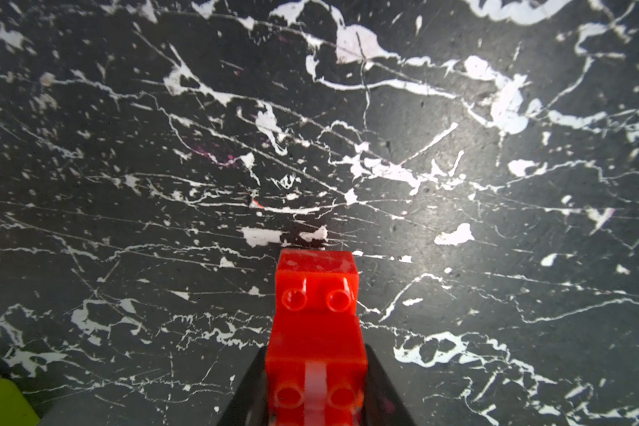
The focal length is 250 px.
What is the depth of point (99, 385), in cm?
14.9
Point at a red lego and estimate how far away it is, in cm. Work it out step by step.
Position in the image: (315, 361)
Endpoints: (268, 344), (364, 348)
Apparent span = sqrt((364 - 268)**2 + (348 - 344)**2) = 96 px
Physical span ~ 2.9 cm
Distance from the camera = focal length * physical span / apparent span = 250 * 2.9 / 96 = 7.6 cm
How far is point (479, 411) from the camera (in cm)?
16.1
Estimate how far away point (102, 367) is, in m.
0.14
